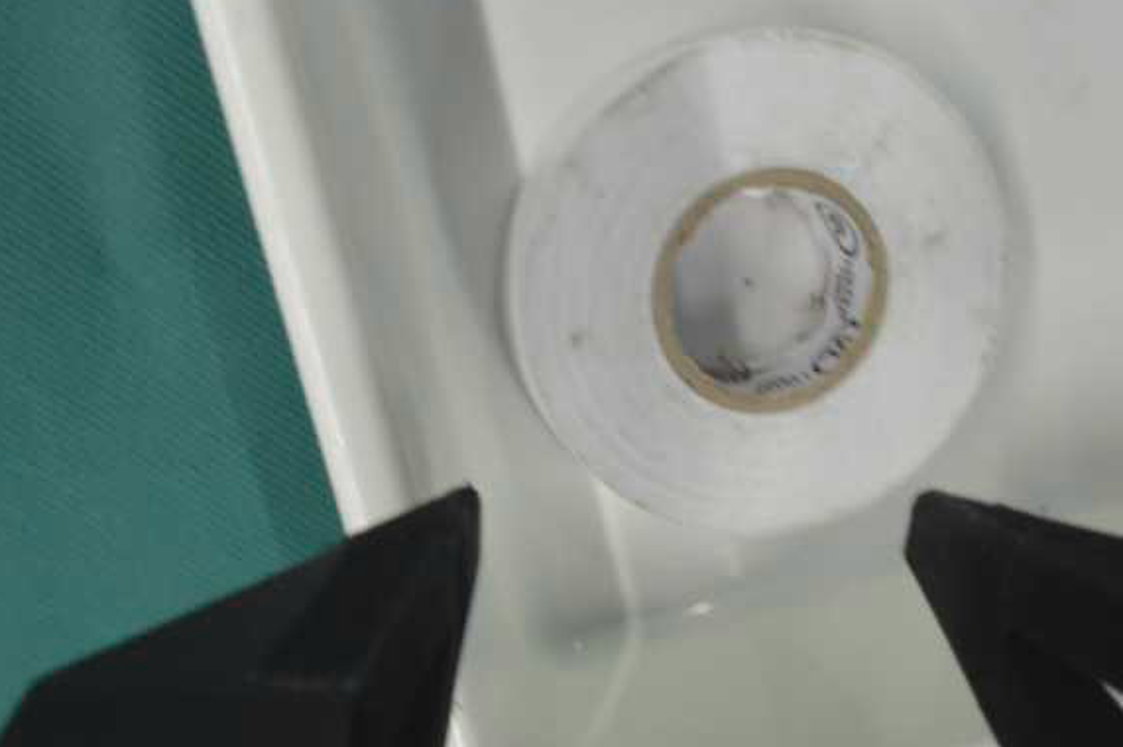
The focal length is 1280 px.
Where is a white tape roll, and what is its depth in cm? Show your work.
Location: (592, 313)
Edge pixels: (584, 463), (944, 103)
Size in the image = √((944 − 584)² + (463 − 103)²) = 509 px
Real size ≈ 7.7 cm
Depth = focal length × real size / size in the image = 1280 × 7.7 / 509 = 19.4 cm
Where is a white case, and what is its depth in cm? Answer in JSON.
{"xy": [288, 234], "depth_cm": 15.9}
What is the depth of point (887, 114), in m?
0.191
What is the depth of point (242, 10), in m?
0.152
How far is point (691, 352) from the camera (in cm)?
20.2
